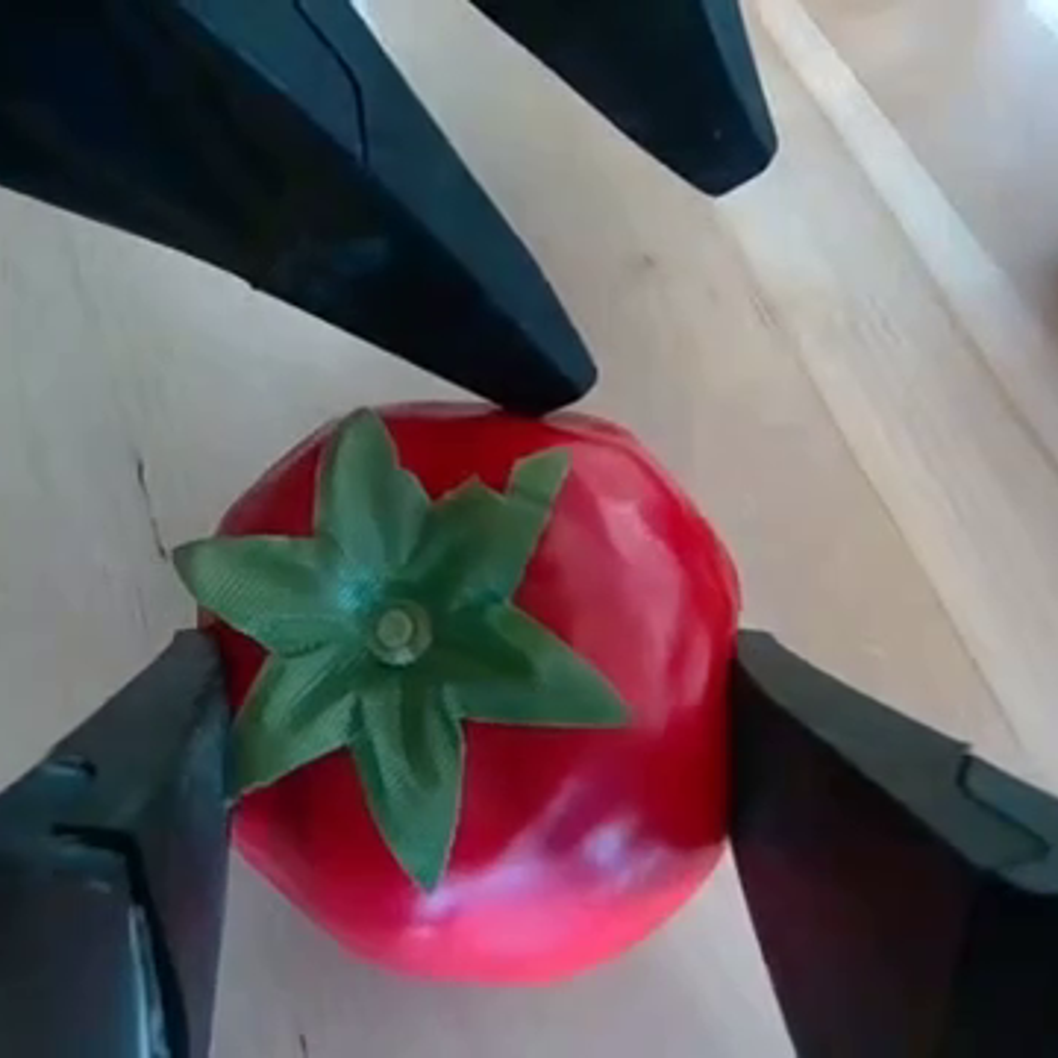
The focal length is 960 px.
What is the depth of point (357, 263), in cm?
10.1
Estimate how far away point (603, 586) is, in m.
0.094
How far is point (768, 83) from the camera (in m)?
0.207
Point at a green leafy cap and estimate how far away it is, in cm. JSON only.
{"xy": [456, 692], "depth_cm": 9.0}
